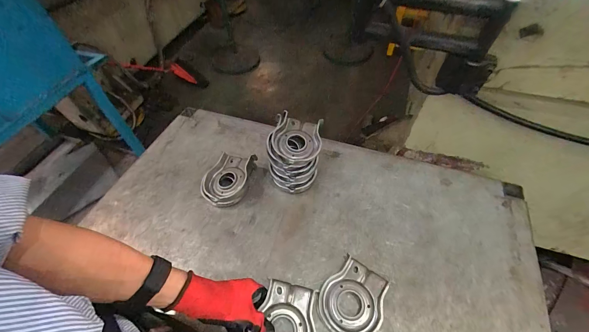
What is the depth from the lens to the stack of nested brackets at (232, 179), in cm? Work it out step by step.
Edges: (203, 197), (256, 155)
Real size across the line of sight: about 15.9 cm
Apparent size = sqrt((256 - 203)^2 + (197 - 155)^2) = 68 px
Focal length: about 260 px
Distance from the camera = focal length * real size / apparent size = 260 * 15.9 / 68 = 60.8 cm
